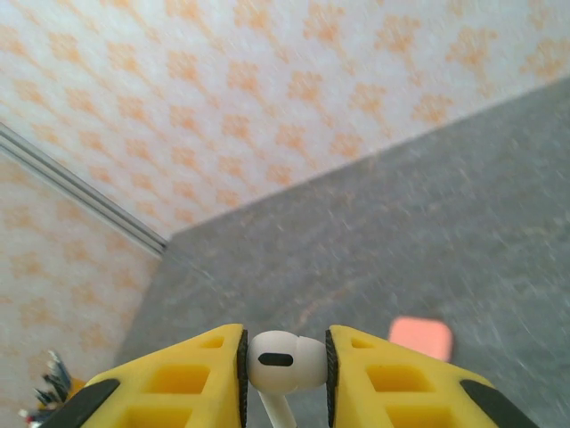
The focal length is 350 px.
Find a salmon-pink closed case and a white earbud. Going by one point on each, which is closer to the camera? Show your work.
Salmon-pink closed case: at (420, 339), depth: about 33.2 cm
White earbud: at (285, 359), depth: about 8.4 cm
Compare the depths: 8.4 < 33.2
Answer: white earbud
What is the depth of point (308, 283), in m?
0.493
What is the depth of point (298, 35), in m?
0.464
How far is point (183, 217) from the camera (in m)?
0.820
